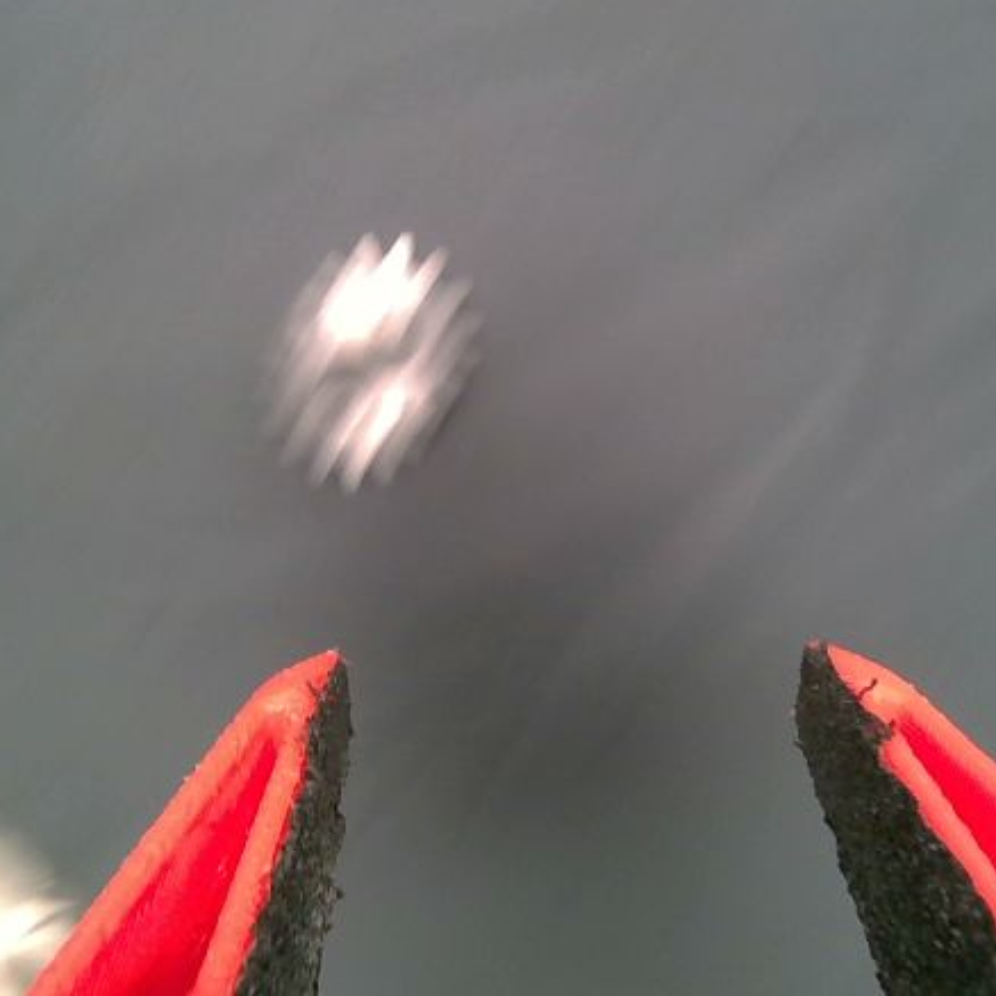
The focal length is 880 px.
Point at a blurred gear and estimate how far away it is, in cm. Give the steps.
Position in the image: (376, 355)
Opposite edges: (303, 464), (441, 250)
Apparent size = √((441 - 303)² + (464 - 250)²) = 255 px
Actual size ≈ 6.3 cm
Depth = focal length · actual size / apparent size = 880 · 6.3 / 255 = 21.7 cm
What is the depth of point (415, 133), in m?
0.201
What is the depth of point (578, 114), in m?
0.201
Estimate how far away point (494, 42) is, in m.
0.196
